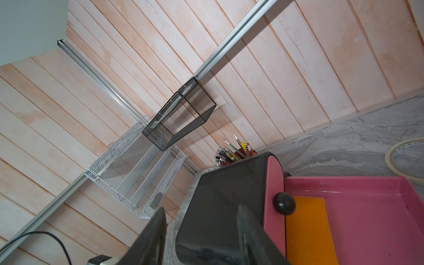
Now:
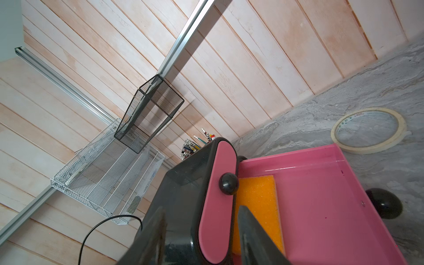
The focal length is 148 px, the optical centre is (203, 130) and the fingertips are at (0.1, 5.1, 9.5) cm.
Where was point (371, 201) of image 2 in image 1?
out of view
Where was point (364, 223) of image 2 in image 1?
out of view
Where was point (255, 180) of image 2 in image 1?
[303, 200]
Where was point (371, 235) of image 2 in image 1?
out of view
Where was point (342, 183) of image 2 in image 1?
[408, 220]
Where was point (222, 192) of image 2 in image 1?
[277, 211]
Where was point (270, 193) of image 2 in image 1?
[323, 217]
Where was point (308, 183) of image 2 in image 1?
[366, 211]
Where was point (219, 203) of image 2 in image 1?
[276, 223]
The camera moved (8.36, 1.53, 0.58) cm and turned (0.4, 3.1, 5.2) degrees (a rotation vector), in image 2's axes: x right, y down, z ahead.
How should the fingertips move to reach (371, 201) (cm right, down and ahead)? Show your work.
Same point in image 1: out of view, so can't triangulate
Estimated depth ~ 17.1 cm
Right of the camera ~ 19.5 cm
Down from the camera ~ 7.7 cm
Offset = (right, down, depth) - fingertips = (19.5, 7.7, 17.1) - (0.1, 5.1, 9.5) = (19.4, 2.6, 7.6) cm
Between the fingers? no
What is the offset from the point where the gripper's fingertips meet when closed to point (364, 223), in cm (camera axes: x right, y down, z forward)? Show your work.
Same point in image 1: out of view, so can't triangulate
Estimated depth ~ 17.8 cm
Right of the camera ~ 19.5 cm
Down from the camera ~ 10.4 cm
Offset = (right, down, depth) - fingertips = (19.5, 10.4, 17.8) - (0.1, 5.1, 9.5) = (19.4, 5.3, 8.3) cm
Between the fingers? no
